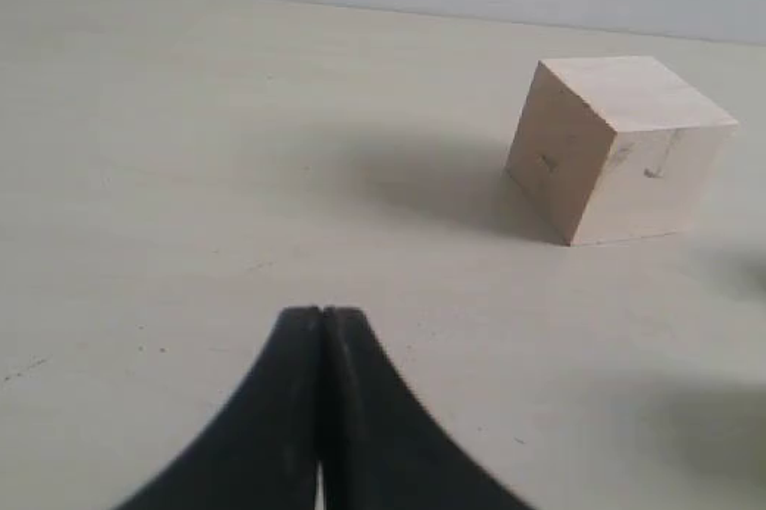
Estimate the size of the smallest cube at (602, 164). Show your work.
Physical span ≈ 12.6 cm
Opposite edges: (566, 240), (655, 59)
Apparent span = √((655 - 566)² + (240 - 59)²) = 202 px
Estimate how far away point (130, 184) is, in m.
0.419
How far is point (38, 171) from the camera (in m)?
0.421
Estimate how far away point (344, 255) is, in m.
0.390
